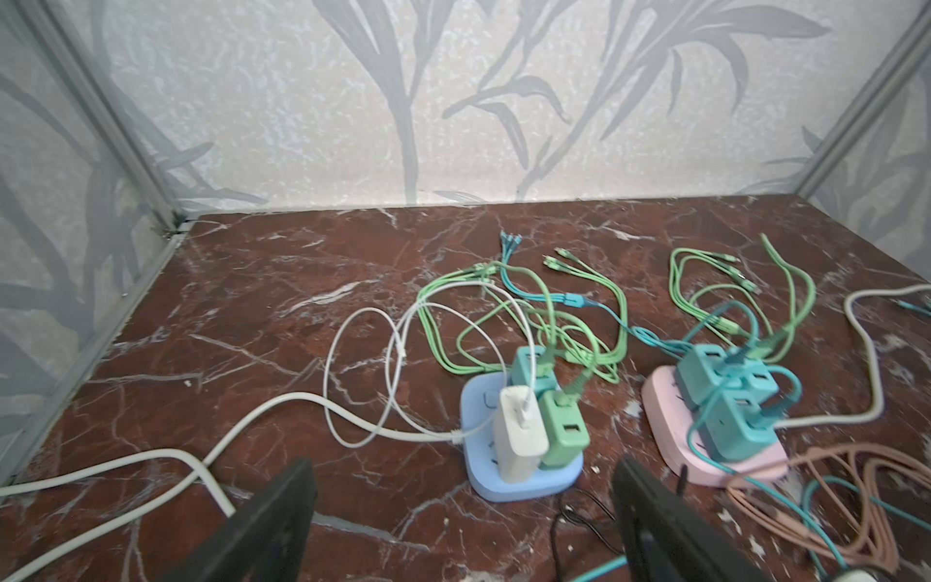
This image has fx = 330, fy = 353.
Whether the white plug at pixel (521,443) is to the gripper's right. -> Yes
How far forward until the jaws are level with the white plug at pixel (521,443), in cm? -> Roughly 9.0 cm
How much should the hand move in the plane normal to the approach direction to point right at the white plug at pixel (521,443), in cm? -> 4.1 cm to the right / 9.6 cm down
